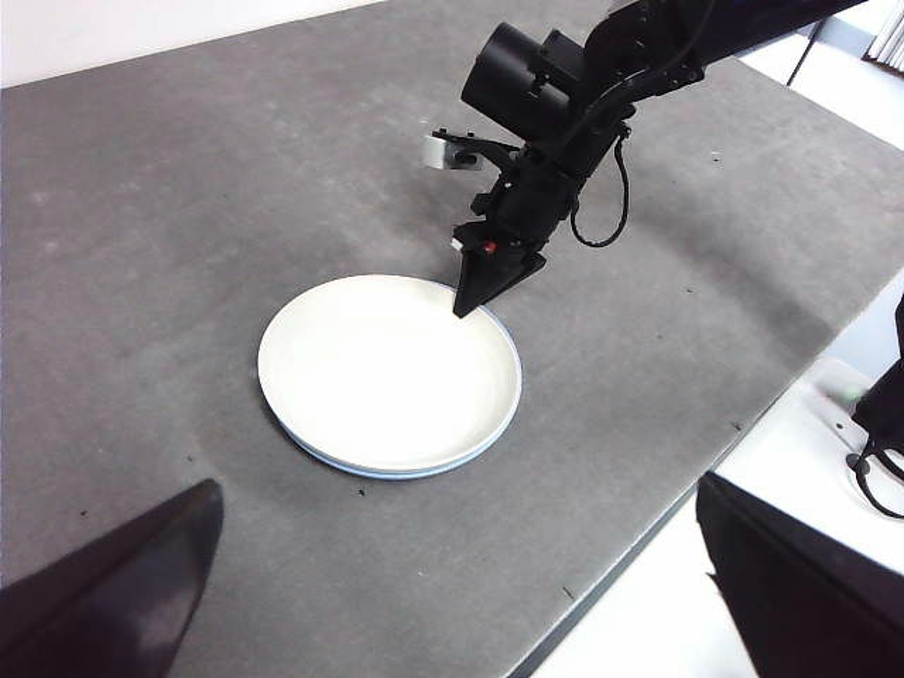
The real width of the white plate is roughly 209 mm.
